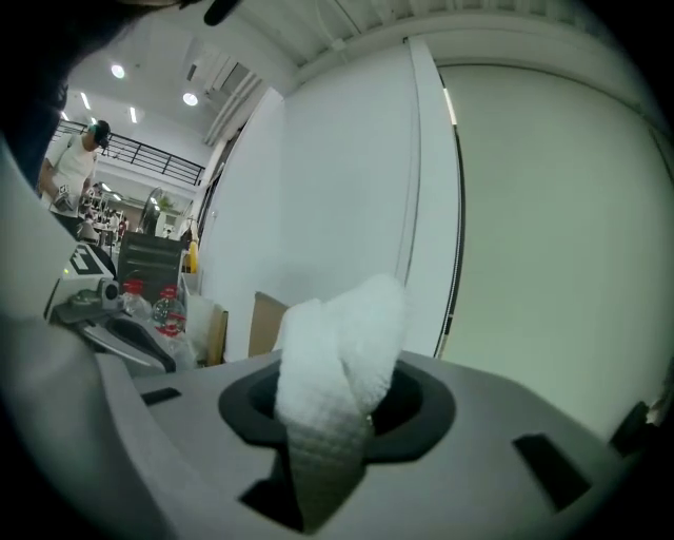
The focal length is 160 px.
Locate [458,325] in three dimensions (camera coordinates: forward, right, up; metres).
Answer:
(0.366, 0.343, -0.165)

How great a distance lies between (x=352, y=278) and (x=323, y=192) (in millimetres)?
336

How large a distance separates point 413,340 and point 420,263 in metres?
0.17

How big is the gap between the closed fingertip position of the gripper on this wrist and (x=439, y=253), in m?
0.30

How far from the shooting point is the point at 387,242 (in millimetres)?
393

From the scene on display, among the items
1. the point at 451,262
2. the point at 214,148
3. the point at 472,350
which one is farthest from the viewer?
the point at 214,148

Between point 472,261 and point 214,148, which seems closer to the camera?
point 472,261

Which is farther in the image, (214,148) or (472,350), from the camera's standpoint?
(214,148)

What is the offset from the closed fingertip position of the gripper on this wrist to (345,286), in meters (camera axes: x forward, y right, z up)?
(0.332, 0.034, -0.002)

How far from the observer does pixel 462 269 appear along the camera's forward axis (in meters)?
0.38

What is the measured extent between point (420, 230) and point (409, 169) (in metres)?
0.20

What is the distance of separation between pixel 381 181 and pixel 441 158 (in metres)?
0.17

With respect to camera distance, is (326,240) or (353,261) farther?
(326,240)

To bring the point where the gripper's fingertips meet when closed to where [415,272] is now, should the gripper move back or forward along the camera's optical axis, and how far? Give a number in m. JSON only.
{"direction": "forward", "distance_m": 0.215}

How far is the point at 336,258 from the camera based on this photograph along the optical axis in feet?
1.54

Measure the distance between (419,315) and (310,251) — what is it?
385 mm

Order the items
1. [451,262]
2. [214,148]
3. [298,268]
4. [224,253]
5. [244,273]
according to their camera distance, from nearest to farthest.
[451,262] < [298,268] < [244,273] < [224,253] < [214,148]

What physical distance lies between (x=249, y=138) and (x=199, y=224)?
11.202ft

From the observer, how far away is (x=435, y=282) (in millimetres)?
296

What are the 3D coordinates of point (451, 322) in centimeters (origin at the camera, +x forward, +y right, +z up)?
(37.6, 32.3, -15.6)

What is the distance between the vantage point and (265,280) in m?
0.66

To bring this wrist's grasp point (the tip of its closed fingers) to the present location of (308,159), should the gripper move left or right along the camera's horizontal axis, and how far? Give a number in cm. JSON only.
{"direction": "left", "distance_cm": 12.2}

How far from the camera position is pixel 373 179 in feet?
1.44

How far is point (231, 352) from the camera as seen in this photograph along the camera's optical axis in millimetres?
802

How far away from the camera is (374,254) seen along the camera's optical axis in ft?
1.33

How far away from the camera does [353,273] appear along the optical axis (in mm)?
433

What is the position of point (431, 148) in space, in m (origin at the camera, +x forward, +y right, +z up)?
(0.323, 0.250, 0.312)
